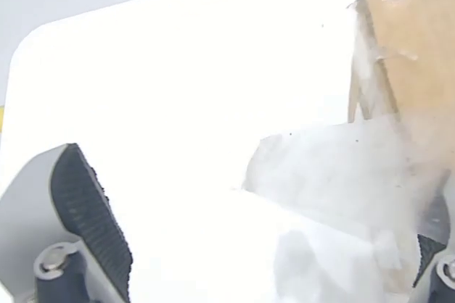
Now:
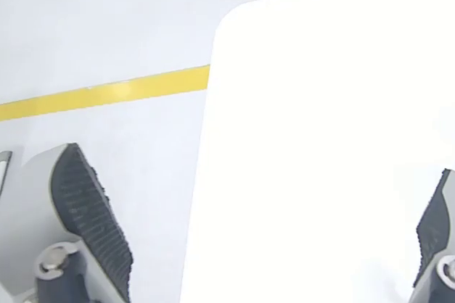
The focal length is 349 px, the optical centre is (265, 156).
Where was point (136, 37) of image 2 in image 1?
out of view
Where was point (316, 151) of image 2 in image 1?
[129, 195]
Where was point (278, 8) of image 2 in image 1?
[83, 29]
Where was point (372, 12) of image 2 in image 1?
[183, 30]
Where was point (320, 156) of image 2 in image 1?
[133, 202]
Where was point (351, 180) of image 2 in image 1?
[168, 227]
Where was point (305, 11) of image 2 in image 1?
[113, 31]
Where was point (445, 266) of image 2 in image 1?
on the gripper
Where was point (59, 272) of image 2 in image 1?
on the gripper
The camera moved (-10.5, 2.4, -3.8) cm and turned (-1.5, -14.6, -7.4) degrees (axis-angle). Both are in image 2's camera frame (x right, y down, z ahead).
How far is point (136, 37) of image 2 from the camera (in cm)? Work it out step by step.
Same point in image 1: out of view, so can't triangulate
Depth ≈ 148.4 cm
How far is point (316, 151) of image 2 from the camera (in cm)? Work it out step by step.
Same point in image 1: (129, 195)
Lens distortion: small
Without the rotation = (129, 195) rotated by (1.5, 14.6, 7.4) degrees = (221, 172)
Shift in x = 221 − 316 = -95 px
Pixels from centre = 221 − 265 = -44 px
Depth = (focal length × move right − pixels from centre × move ahead) / shift = (349 × (-10.5) − (-44) × (-3.8)) / (-95) = (-3664.5 − 167.2) / (-95) = -3831.7 / (-95) = 40.3 cm
